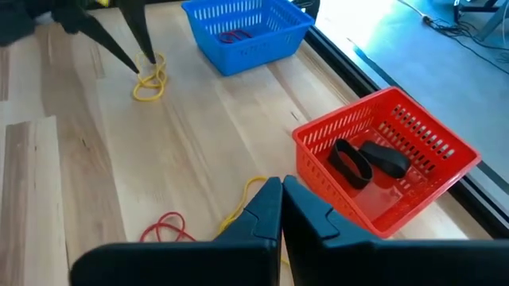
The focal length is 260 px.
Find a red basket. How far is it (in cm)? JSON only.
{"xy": [390, 171], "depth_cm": 27.6}
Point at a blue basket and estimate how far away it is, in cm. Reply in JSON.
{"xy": [243, 32], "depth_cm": 41.7}
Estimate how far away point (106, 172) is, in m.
0.248
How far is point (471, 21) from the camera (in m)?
2.531
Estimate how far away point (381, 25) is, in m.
2.343
